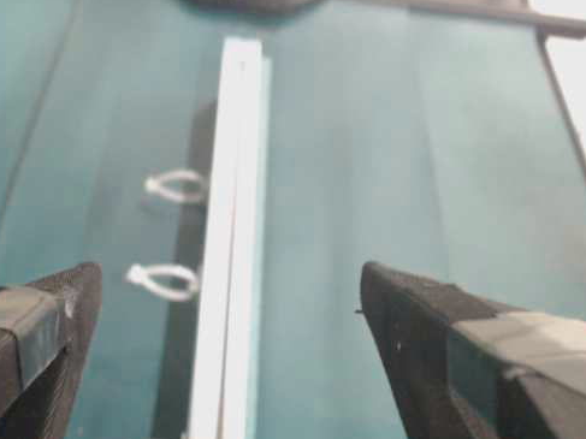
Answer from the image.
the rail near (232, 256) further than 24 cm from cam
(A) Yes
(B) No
A
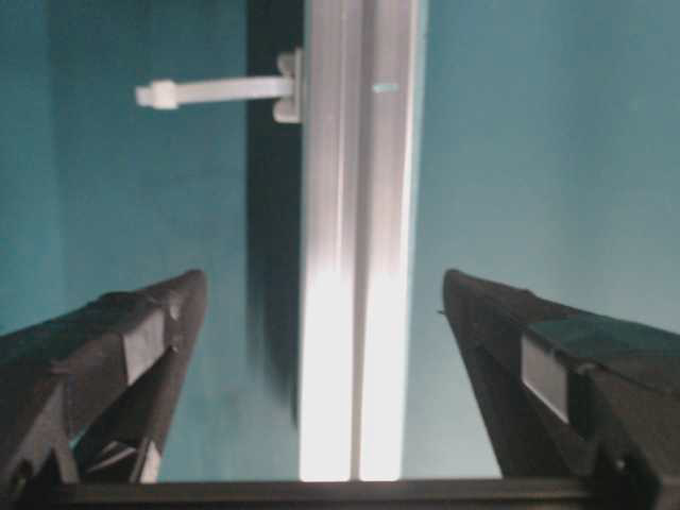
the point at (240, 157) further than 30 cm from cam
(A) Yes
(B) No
B
